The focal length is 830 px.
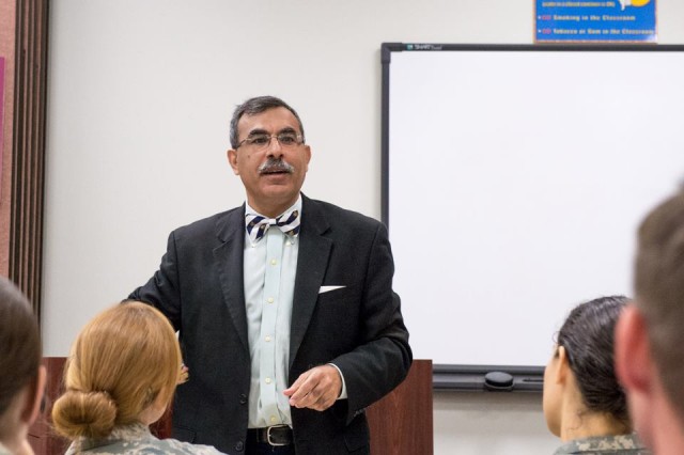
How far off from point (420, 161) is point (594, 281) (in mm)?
968

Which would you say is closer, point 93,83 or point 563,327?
point 563,327

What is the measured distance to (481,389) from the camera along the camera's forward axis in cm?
370

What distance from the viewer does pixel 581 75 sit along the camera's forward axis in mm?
3852

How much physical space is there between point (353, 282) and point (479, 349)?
168cm

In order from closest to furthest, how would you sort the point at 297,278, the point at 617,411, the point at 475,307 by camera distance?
1. the point at 617,411
2. the point at 297,278
3. the point at 475,307

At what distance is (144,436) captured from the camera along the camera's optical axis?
1546mm

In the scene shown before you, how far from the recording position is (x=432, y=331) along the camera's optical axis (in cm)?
378

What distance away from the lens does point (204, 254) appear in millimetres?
2328

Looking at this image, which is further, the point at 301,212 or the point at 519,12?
the point at 519,12

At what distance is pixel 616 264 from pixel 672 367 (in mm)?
3526

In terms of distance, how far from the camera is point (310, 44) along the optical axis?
3904 mm

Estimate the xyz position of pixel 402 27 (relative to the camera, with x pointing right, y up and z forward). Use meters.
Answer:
(0.28, 0.94, 3.88)

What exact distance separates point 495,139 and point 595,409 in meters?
2.50

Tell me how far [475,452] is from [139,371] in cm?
251

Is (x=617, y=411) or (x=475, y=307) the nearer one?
(x=617, y=411)

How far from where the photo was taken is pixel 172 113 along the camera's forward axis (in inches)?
154

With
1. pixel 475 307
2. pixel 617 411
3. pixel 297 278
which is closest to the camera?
pixel 617 411

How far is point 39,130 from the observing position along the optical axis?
3.81 metres

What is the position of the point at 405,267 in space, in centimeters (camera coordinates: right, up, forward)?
(29, -18, 380)

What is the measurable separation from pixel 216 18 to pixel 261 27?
0.71 ft

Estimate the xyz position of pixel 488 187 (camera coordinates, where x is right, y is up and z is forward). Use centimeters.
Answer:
(68, 18, 383)

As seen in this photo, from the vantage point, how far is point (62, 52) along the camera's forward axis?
391 centimetres
